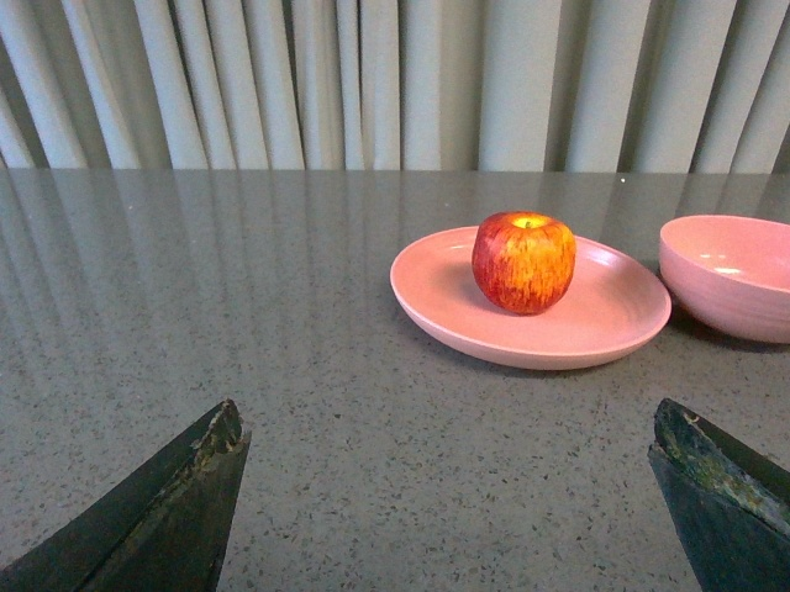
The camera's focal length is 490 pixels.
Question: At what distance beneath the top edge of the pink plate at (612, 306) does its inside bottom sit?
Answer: 2.4 centimetres.

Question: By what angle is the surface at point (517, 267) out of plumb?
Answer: 9 degrees.

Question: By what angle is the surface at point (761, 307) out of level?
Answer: 69 degrees.

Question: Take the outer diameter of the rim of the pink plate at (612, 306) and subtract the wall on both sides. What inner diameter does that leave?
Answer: 18.0 centimetres.

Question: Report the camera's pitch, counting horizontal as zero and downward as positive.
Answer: 28 degrees.

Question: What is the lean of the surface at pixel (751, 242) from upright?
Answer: 14 degrees.

